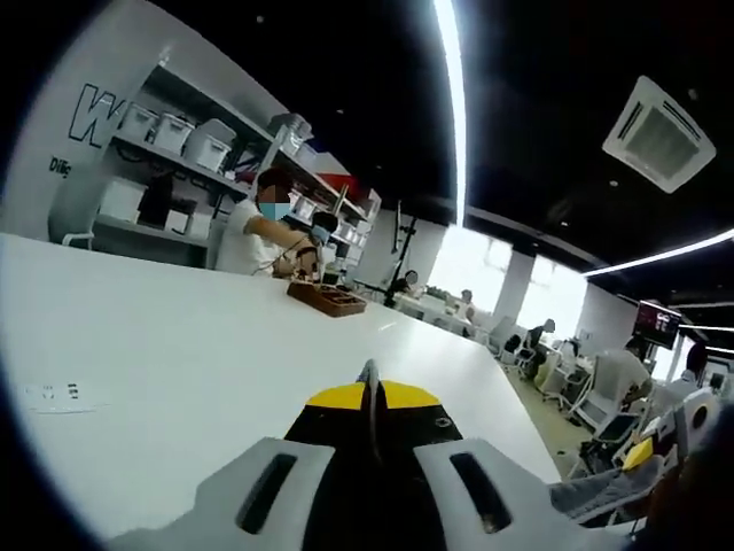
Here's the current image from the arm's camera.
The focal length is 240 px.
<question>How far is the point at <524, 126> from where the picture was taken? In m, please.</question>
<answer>Depth: 1.89 meters.</answer>
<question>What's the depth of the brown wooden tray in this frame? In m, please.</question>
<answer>Looks like 0.92 meters.</answer>
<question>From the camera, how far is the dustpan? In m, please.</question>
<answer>I can't spot any dustpan.</answer>
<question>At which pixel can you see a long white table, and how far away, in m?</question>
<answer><172, 356>, 0.26 meters</answer>
